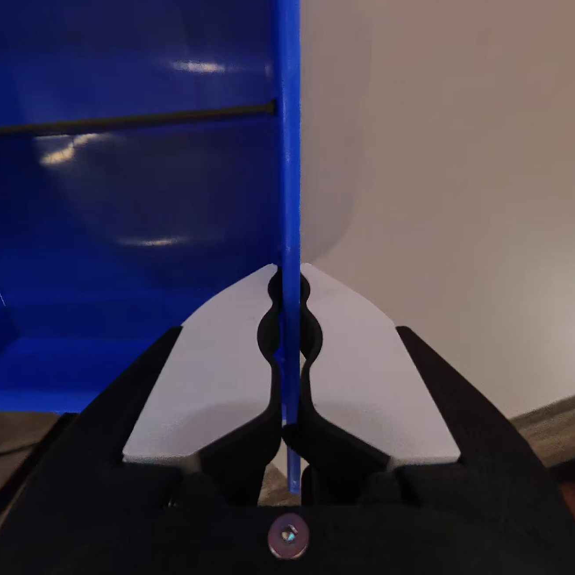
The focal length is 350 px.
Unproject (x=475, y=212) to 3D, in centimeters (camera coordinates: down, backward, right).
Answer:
(-4.1, -19.2, 10.2)

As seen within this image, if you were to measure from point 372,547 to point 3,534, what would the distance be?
0.180 feet

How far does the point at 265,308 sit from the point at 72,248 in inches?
6.23

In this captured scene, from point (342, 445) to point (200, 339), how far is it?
0.04 m

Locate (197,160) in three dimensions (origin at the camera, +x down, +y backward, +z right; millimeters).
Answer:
(-64, -180, -46)

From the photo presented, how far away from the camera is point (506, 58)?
6.40 inches

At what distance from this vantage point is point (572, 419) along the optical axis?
114.7cm

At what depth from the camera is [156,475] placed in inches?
2.42

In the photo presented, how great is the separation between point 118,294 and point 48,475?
0.17 meters

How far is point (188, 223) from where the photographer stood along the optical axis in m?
0.19

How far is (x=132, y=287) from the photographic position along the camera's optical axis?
21.2 centimetres

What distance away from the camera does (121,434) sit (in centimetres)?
6.8

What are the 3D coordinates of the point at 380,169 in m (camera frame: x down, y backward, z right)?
(-0.062, -0.186, 0.048)

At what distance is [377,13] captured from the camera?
0.520ft

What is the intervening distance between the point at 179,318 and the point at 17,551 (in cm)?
17.1

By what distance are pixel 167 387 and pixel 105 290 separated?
0.16 metres

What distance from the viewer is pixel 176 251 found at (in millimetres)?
201

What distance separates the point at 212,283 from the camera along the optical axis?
207mm
